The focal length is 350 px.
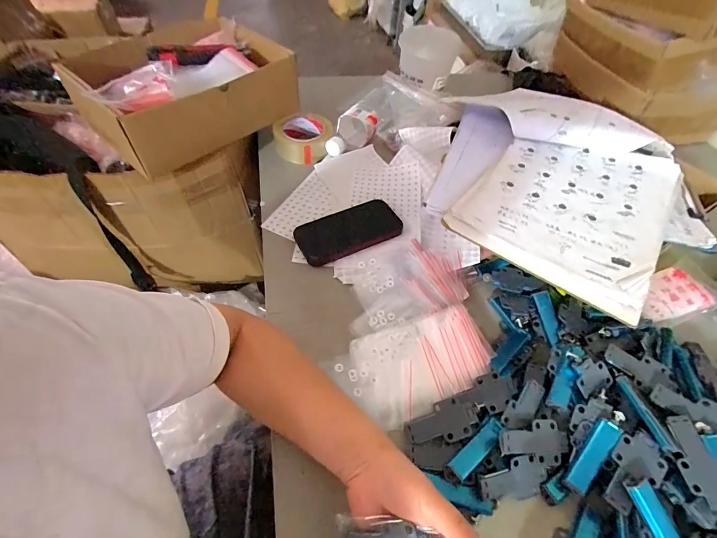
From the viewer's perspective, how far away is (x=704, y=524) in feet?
1.058

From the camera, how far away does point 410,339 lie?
450 mm

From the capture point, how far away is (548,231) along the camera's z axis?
42.9cm

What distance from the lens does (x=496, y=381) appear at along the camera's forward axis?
1.364 ft

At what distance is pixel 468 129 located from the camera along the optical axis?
0.551 metres

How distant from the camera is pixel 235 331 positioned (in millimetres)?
381

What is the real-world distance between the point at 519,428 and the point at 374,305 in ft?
0.723

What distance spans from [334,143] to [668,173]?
0.519 metres

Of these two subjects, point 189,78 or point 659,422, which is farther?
point 189,78

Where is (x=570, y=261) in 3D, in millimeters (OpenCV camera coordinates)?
(239, -8, 399)

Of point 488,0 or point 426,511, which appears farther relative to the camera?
point 488,0

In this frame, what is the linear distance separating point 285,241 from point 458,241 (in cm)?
27.1

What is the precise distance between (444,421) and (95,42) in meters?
1.133

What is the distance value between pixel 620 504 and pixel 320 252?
44.4cm

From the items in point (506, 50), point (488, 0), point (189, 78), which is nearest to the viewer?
point (189, 78)

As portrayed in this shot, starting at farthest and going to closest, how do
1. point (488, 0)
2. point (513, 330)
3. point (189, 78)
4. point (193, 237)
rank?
point (488, 0), point (193, 237), point (189, 78), point (513, 330)

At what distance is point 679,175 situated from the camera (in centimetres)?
49.1

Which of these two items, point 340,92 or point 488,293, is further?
point 340,92

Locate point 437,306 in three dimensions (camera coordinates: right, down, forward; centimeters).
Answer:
(11.0, 5.2, 49.6)

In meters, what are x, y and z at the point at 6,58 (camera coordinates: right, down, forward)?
(-0.803, -0.479, 0.807)

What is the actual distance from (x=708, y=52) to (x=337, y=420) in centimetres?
89.8

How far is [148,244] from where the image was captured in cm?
69.1

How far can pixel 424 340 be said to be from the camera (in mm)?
449
